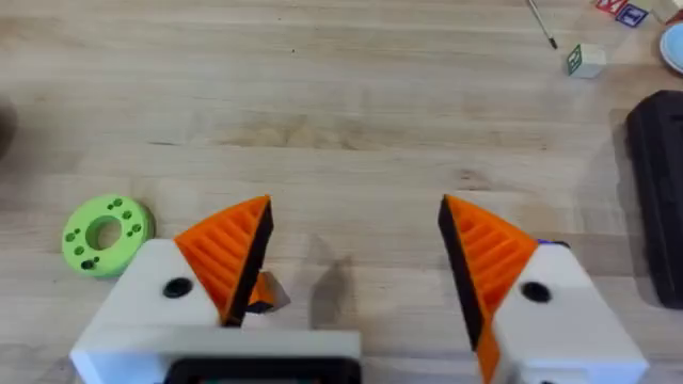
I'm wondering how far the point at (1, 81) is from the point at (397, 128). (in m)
Somewhere around 0.513 m.

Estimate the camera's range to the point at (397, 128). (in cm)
47.9 cm.

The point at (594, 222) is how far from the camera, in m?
The point at (594, 222) sits about 0.438 m away.

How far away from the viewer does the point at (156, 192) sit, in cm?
I'd estimate 45.1 cm.

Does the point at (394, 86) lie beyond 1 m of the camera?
nope

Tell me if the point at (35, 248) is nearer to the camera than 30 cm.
nope

